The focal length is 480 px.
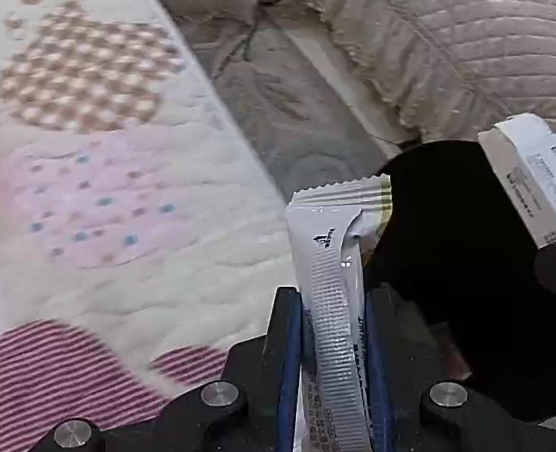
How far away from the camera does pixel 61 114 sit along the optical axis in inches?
10.51

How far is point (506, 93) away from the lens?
0.650 metres

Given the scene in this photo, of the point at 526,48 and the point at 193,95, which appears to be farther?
the point at 526,48

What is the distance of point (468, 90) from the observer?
0.721 m

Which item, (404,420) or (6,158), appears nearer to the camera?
(404,420)

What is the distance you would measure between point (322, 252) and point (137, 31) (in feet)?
0.869

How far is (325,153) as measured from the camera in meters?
0.924

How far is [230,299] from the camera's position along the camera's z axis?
0.739ft

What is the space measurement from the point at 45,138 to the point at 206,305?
139mm

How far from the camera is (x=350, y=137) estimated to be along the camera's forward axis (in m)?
0.955

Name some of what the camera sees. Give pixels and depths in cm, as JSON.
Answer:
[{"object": "sachet", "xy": [332, 304], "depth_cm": 11.3}, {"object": "quilted table", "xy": [88, 179], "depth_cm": 24.8}]

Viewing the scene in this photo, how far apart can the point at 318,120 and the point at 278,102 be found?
9.4 cm

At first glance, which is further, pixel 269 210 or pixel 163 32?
pixel 163 32

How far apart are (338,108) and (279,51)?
0.703 feet

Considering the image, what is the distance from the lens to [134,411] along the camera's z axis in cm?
19.2

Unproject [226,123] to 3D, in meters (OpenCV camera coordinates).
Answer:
(-0.032, -0.062, 0.288)

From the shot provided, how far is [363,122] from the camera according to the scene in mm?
985

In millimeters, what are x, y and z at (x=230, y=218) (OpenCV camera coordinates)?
(-25, -4, 249)
